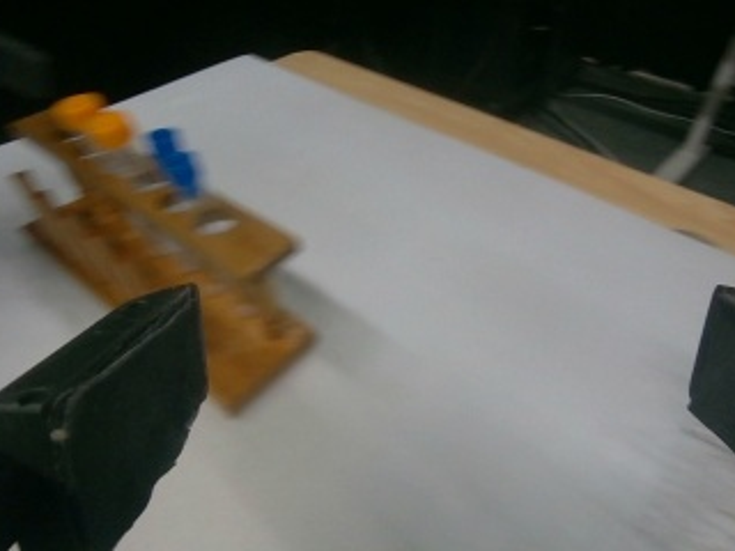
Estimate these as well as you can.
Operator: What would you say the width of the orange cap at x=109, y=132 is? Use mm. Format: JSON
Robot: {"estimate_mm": 23}
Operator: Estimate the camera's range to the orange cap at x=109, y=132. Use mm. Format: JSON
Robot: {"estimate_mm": 251}
